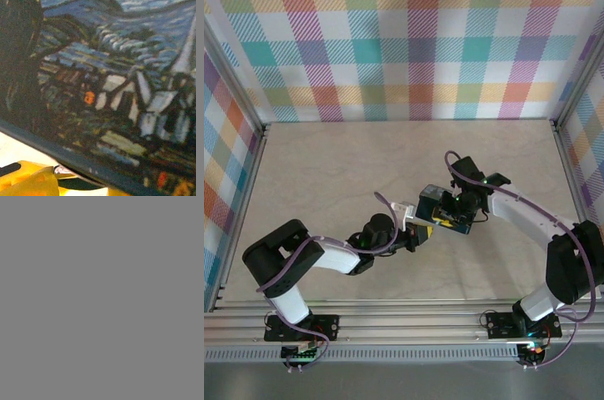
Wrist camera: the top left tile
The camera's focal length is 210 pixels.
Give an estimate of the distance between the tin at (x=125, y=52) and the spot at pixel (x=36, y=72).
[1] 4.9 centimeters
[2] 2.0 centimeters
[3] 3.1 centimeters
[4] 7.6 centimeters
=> 3
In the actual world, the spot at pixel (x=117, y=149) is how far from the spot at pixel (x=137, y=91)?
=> 1.9 centimeters
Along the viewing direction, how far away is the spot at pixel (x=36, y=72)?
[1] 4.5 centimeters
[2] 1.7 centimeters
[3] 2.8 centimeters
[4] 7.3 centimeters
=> 4
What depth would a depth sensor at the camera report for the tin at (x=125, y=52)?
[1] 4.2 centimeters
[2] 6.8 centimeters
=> 2
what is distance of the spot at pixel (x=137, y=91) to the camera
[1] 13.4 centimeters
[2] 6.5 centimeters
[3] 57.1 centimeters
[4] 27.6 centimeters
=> 2
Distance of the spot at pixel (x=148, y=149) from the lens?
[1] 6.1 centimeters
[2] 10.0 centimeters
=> 1
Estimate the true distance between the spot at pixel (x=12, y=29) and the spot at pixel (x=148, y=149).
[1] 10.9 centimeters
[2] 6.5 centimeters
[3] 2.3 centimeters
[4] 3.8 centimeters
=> 2
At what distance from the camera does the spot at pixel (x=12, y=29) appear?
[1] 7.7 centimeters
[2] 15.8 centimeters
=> 1
